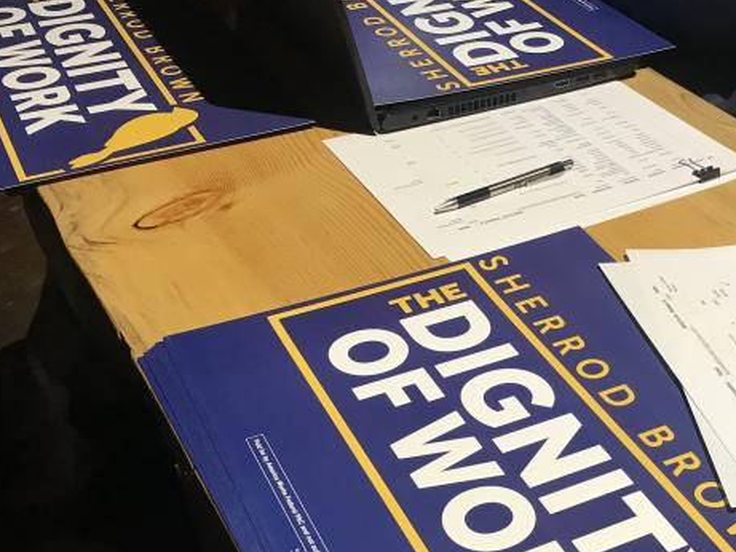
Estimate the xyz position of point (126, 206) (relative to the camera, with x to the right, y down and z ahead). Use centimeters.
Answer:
(-20, -6, 95)

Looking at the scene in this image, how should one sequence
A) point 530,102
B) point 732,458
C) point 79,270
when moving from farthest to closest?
point 530,102 → point 79,270 → point 732,458

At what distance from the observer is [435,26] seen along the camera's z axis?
1.21 metres

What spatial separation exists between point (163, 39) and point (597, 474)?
2.63 feet

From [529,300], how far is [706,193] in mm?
231

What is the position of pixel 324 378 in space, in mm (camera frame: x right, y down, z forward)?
(-29, 71, 733)

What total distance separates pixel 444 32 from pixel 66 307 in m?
1.22

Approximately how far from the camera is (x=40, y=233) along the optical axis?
1.29 m

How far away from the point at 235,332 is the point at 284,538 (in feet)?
0.70

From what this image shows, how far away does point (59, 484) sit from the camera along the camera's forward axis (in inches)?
71.4

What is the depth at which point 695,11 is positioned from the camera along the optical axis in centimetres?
118

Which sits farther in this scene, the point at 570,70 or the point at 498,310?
the point at 570,70

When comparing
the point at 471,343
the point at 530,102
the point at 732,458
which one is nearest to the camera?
the point at 732,458

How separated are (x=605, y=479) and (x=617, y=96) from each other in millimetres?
565

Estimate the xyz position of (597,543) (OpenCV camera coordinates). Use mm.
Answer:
(131, 154, 587)

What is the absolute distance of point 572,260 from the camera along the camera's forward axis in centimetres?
84

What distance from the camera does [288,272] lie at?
858 millimetres

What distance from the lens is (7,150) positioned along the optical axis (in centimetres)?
103

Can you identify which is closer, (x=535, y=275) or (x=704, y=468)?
(x=704, y=468)

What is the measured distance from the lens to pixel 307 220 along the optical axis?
92 cm

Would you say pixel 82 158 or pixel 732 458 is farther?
pixel 82 158

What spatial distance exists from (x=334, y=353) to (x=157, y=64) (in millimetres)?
543

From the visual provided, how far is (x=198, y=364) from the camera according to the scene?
757mm
